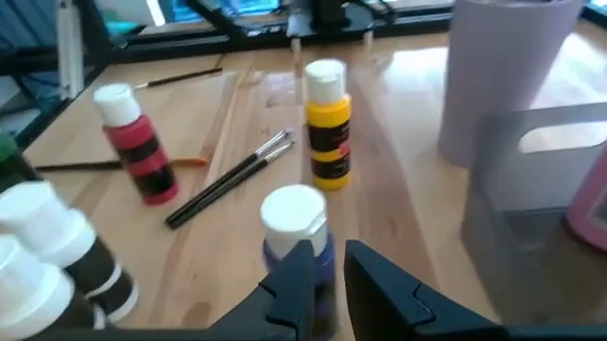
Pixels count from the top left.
### Tell me how far into the scene the yellow-labelled bottle sits, measured from the camera. Answer in inches.
About 9.4 in

### For my lab report, what is the width of the yellow-labelled bottle in inches?
About 1.2 in

### Report the longest visible dimension of the yellow-labelled bottle. Answer in inches.
About 3.9 in

